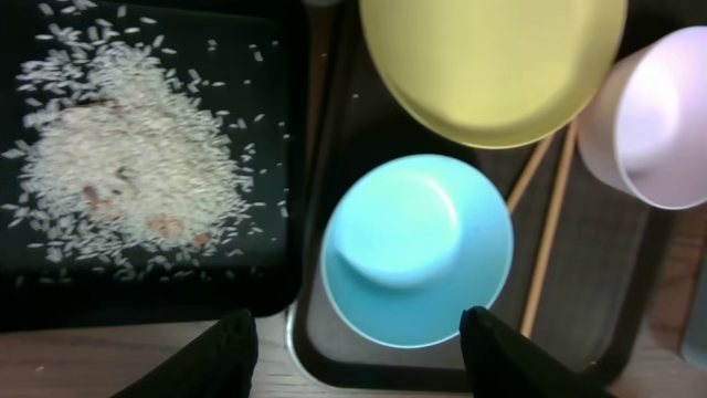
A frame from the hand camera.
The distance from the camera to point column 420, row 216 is 25.8 cm.
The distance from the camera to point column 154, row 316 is 20.1 cm.
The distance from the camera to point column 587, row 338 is 31.2 cm.
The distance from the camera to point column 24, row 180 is 20.5 cm.
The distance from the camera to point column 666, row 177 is 27.2 cm.
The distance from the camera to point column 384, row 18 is 22.5 cm.
